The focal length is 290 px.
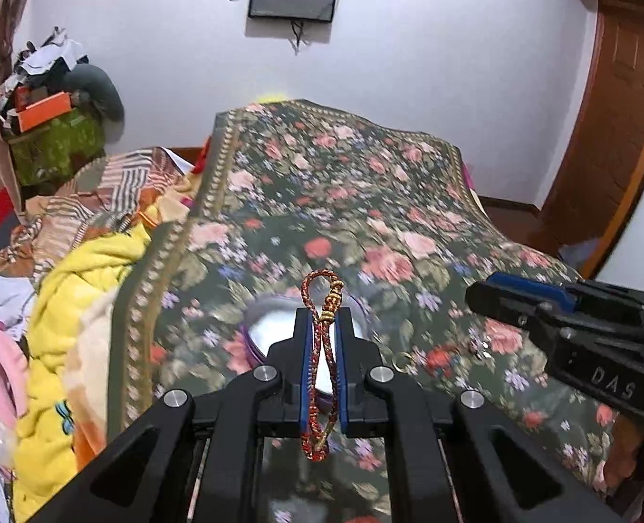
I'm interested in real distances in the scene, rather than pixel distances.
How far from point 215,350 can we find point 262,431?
167mm

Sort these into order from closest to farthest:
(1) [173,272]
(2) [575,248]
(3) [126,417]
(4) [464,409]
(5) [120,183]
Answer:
1. (4) [464,409]
2. (3) [126,417]
3. (1) [173,272]
4. (5) [120,183]
5. (2) [575,248]

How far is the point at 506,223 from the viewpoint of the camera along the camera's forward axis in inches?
69.69

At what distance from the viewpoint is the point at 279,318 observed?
232mm

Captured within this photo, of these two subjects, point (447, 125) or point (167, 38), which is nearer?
point (167, 38)

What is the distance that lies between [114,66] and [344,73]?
1.242 meters

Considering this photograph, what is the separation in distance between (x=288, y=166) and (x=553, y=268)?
54.8 cm

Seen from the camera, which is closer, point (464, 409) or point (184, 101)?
point (464, 409)

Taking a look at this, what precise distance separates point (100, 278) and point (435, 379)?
41.4 cm

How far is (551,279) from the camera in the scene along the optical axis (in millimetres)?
302

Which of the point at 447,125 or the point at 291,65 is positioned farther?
the point at 447,125

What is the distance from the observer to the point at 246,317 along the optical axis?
0.712 ft

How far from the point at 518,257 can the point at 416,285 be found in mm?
217

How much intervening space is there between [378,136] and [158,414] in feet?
2.667

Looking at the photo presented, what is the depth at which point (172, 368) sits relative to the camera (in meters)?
0.200

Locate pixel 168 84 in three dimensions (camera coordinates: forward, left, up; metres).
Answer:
(1.130, 0.789, 0.885)

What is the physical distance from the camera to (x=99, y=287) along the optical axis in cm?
30.4

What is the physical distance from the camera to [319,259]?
0.304 metres

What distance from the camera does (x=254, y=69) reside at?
46.09 inches

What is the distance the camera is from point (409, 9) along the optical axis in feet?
3.289

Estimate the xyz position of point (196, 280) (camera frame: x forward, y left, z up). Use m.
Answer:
(0.265, 0.122, -0.020)

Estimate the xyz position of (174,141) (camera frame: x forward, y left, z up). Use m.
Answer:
(1.353, 0.814, 0.645)

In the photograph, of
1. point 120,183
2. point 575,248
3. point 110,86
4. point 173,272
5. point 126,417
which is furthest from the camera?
point 575,248
